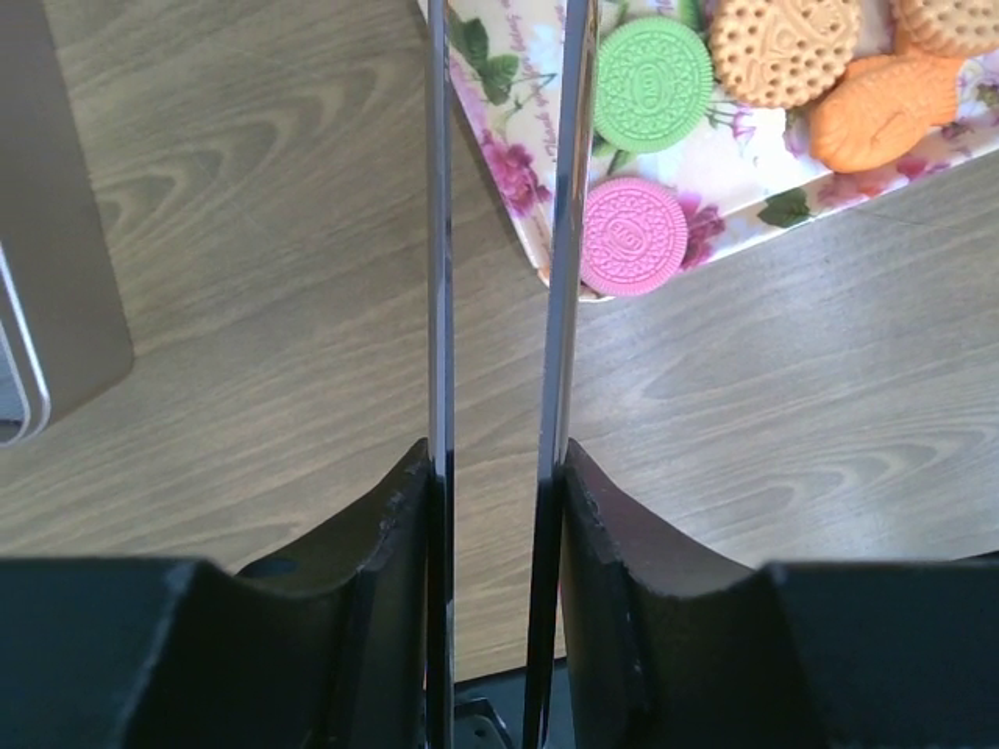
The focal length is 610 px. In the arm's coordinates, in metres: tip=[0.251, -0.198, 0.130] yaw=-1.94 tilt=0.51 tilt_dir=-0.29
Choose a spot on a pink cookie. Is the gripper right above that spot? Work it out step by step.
Pink cookie: pixel (632, 222)
Spot straight below the gripper: (514, 318)
Error right in the image ≈ 0.046 m
Error up in the image ≈ 0.042 m
Image right, in the arm's axes = (cos(yaw), sin(yaw)) = (cos(-1.94), sin(-1.94)) = (-0.361, -0.933)
Image up, in the arm's axes = (-sin(yaw), cos(yaw)) = (0.933, -0.361)
Move = error right × image right + error up × image up = 0.046 × (-0.361, -0.933) + 0.042 × (0.933, -0.361) = (0.023, -0.058) m
Goal = tip + move = (0.251, -0.198) + (0.023, -0.058) = (0.274, -0.256) m
Length of the move = √(0.023² + (-0.058)²) = 0.062 m
Lined up (within 0.02 m)? 0.062 ≥ 0.02, so no
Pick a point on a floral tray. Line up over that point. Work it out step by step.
Floral tray: pixel (743, 178)
Spot straight below the gripper: (514, 318)
Error right in the image ≈ 0.088 m
Error up in the image ≈ 0.057 m
Image right, in the arm's axes = (cos(yaw), sin(yaw)) = (cos(-1.94), sin(-1.94)) = (-0.361, -0.933)
Image up, in the arm's axes = (-sin(yaw), cos(yaw)) = (0.933, -0.361)
Move = error right × image right + error up × image up = 0.088 × (-0.361, -0.933) + 0.057 × (0.933, -0.361) = (0.021, -0.103) m
Goal = tip + move = (0.251, -0.198) + (0.021, -0.103) = (0.272, -0.301) m
Length of the move = √(0.021² + (-0.103)²) = 0.105 m
Lined up before moving (within 0.02 m)? 0.105 ≥ 0.02, so no
